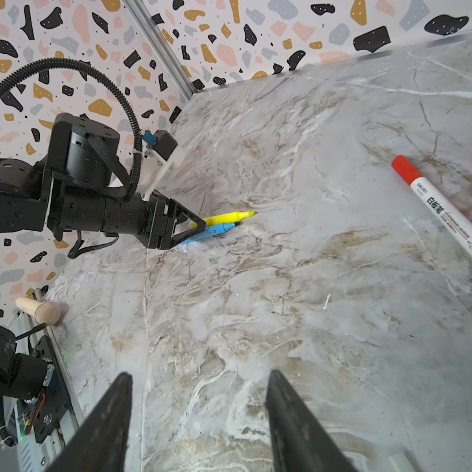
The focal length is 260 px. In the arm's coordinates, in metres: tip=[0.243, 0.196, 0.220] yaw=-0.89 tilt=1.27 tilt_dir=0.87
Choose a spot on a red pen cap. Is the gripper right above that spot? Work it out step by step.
Red pen cap: pixel (402, 166)
Going straight down, the gripper lands at: (333, 452)
Error right in the image ~ 0.158 m
Error up in the image ~ 0.232 m
Image right, in the arm's axes = (cos(yaw), sin(yaw)) = (cos(-0.89), sin(-0.89)) = (0.629, -0.777)
Image up, in the arm's axes = (-sin(yaw), cos(yaw)) = (0.777, 0.629)
Move = error right * image right + error up * image up = 0.158 * (0.629, -0.777) + 0.232 * (0.777, 0.629) = (0.280, 0.023) m
Target = tip + move = (0.243, 0.196) + (0.280, 0.023) = (0.523, 0.219) m
Length of the move = sqrt(0.280**2 + 0.023**2) = 0.281 m
Lined up (within 0.02 m)? 0.281 >= 0.02, so no
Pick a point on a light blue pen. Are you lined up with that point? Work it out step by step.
Light blue pen: pixel (216, 230)
Going straight down, the gripper lands at: (333, 452)
Error right in the image ~ -0.086 m
Error up in the image ~ 0.268 m
Image right, in the arm's axes = (cos(yaw), sin(yaw)) = (cos(-0.89), sin(-0.89)) = (0.629, -0.777)
Image up, in the arm's axes = (-sin(yaw), cos(yaw)) = (0.777, 0.629)
Move = error right * image right + error up * image up = -0.086 * (0.629, -0.777) + 0.268 * (0.777, 0.629) = (0.154, 0.235) m
Target = tip + move = (0.243, 0.196) + (0.154, 0.235) = (0.397, 0.431) m
Length of the move = sqrt(0.154**2 + 0.235**2) = 0.281 m
Lined up (within 0.02 m)? 0.281 >= 0.02, so no
